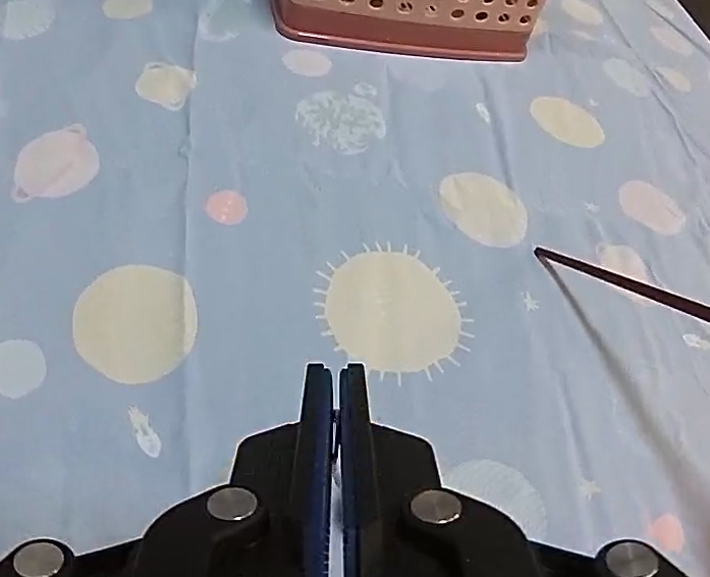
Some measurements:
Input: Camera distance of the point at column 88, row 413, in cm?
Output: 21 cm or so.
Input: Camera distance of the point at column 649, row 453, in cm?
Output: Roughly 25 cm.
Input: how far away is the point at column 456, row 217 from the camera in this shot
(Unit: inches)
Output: 12 in from the camera.
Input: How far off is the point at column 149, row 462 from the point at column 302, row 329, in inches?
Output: It comes to 3 in.
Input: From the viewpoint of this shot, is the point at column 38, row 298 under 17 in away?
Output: yes
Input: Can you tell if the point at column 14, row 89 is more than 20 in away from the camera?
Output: no
